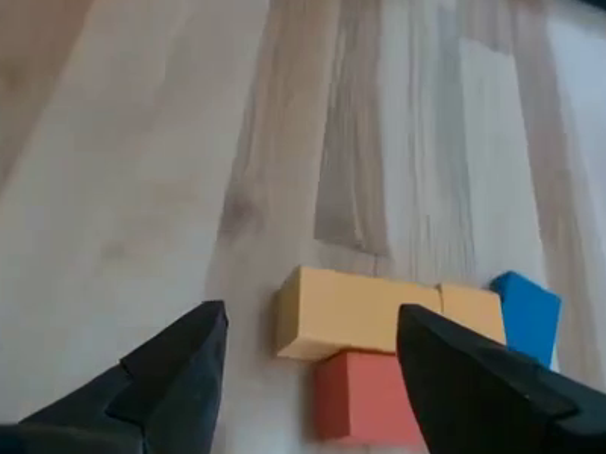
**Question:** Do you need to move left to be aligned with the orange block @ column 468, row 304? Answer yes or no.
**Answer:** No.

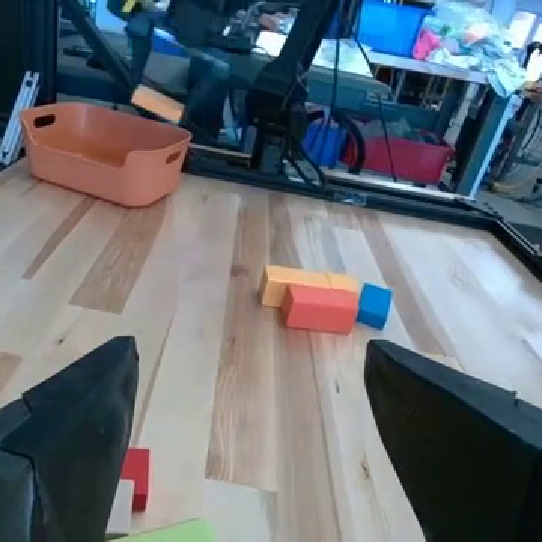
**Question:** Do you need to move left to be aligned with the red block @ column 319, row 309? Answer yes or no.
**Answer:** No.

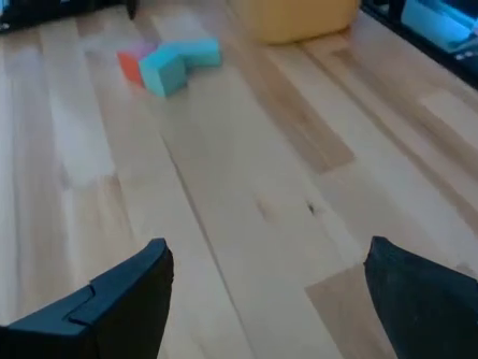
**Question:** Do you need to move left to be aligned with the teal block @ column 162, row 65? Answer yes or no.
**Answer:** Yes.

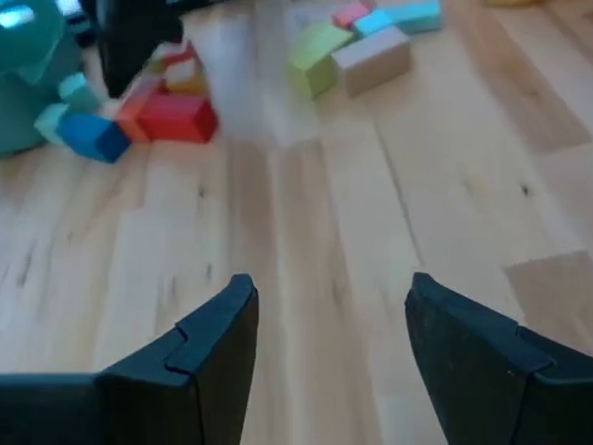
**Question:** Do you need to move left to be aligned with the beige block @ column 373, row 59? Answer yes or no.
**Answer:** No.

